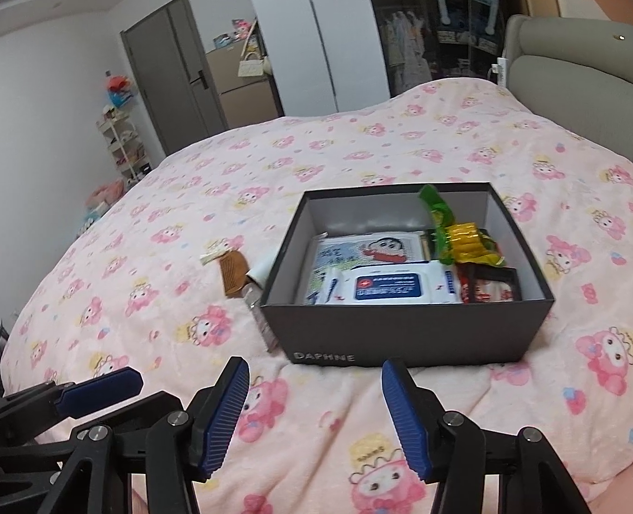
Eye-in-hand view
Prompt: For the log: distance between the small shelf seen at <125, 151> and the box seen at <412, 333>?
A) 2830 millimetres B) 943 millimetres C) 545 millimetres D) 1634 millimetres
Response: A

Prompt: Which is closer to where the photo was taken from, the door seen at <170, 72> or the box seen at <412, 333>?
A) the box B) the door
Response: A

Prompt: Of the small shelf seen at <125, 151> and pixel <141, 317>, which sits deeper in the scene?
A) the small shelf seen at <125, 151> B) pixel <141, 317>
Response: A

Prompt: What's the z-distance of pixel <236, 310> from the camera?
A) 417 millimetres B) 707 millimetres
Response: A

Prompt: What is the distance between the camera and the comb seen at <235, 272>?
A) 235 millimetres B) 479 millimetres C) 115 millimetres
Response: B

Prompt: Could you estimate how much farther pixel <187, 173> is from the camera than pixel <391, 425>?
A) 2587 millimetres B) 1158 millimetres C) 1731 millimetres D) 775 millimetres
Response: D

